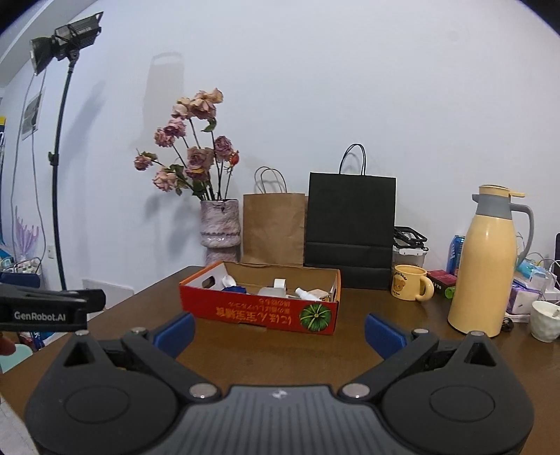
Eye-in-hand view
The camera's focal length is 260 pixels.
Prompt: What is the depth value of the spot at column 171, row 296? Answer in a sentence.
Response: Relative to the camera, the spot at column 171, row 296 sits at a depth of 63.1 cm.

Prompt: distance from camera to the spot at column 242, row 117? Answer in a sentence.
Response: The z-distance from the camera to the spot at column 242, row 117 is 82.1 cm.

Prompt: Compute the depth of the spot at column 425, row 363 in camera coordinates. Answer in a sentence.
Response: Seen from the camera, the spot at column 425, row 363 lies at a depth of 7.4 cm.

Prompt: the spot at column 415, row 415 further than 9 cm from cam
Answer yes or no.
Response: No.

